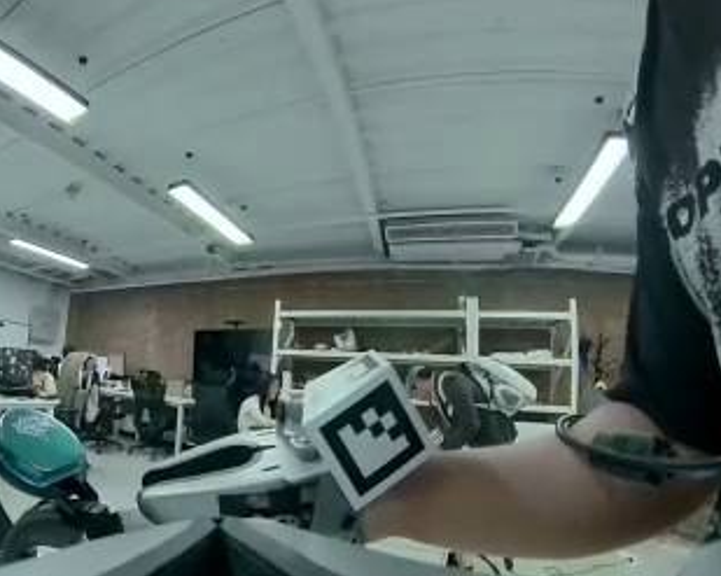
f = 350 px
Checking: how far is the spot at pixel [101, 176] from my camera right now, in feet? Round it.
8 ft
Let me know how far beyond the spot at pixel [320, 467] the spot at pixel [383, 276] sits along the viewing direction. (in feet) Round it.
14 ft
How far is the spot at pixel [500, 213] from me, looking through this camera, in feet? Round it.
12 ft
Give an estimate of the distance between the spot at pixel [82, 395] and the spot at pixel [383, 276]. (in feet) Round it.
12 ft
Is the distance from the camera to the spot at pixel [292, 162] greater than the distance to the spot at pixel [234, 110]?
yes
From the camera, how far is the spot at pixel [82, 395], in feet? Round it.
8 ft
